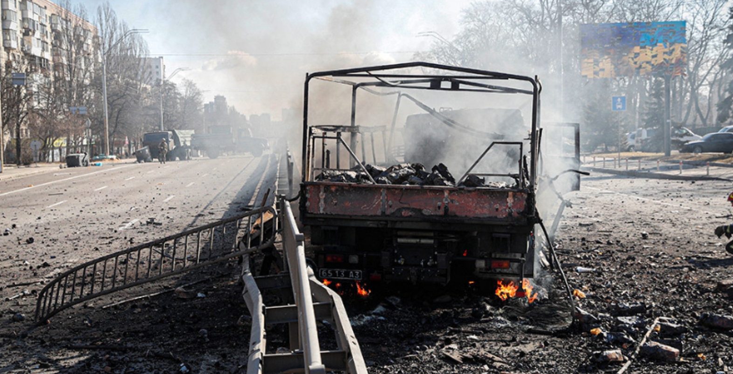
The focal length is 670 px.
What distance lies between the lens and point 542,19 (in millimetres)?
45245

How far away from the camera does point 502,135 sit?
31.7 feet

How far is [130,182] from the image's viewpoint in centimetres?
2596

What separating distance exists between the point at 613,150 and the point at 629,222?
147ft

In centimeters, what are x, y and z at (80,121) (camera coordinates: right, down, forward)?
(-2181, -501, 5218)

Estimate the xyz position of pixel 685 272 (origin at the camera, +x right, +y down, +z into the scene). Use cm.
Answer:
(405, 109, 842)

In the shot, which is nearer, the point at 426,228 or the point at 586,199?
the point at 426,228

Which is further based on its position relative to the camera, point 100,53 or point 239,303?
point 100,53

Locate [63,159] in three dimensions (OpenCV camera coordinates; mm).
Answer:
(-26261, -2383, 59460)

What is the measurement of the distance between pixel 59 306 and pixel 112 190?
53.9 ft

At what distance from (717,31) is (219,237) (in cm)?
6352

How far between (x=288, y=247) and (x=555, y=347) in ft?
7.77

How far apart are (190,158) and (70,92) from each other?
13166 mm

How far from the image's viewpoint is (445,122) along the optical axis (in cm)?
952

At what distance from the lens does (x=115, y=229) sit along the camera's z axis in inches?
501

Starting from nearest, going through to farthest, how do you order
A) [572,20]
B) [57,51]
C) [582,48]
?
[582,48] < [572,20] < [57,51]

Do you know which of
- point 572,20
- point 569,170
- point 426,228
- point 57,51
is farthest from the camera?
point 57,51

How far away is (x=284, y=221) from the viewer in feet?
20.9

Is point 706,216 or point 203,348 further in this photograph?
point 706,216

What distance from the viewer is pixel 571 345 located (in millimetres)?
5515

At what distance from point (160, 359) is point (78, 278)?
156 inches

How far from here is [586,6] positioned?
46.2 meters

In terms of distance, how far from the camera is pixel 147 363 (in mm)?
5137
